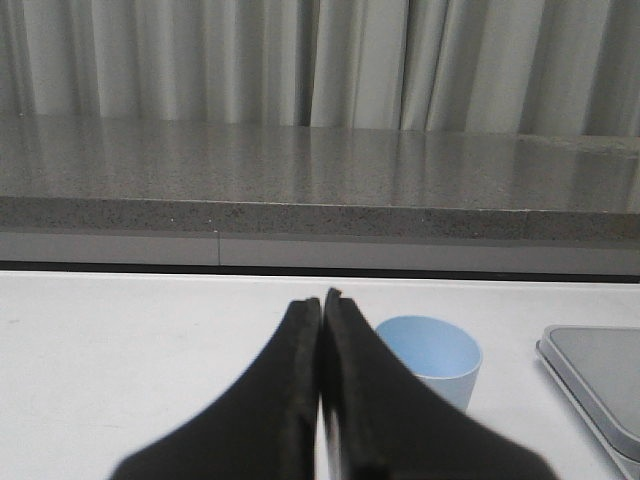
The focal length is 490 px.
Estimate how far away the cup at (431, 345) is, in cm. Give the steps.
True span ≈ 7.9 cm
Edges: (396, 317), (475, 381)
Apparent span = √((475 − 396)² + (381 − 317)²) = 102 px
Distance = focal length × true span / apparent span = 490 × 7.9 / 102 = 38.0 cm
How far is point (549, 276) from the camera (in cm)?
63.4
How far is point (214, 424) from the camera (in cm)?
6.8
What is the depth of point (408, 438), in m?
0.06
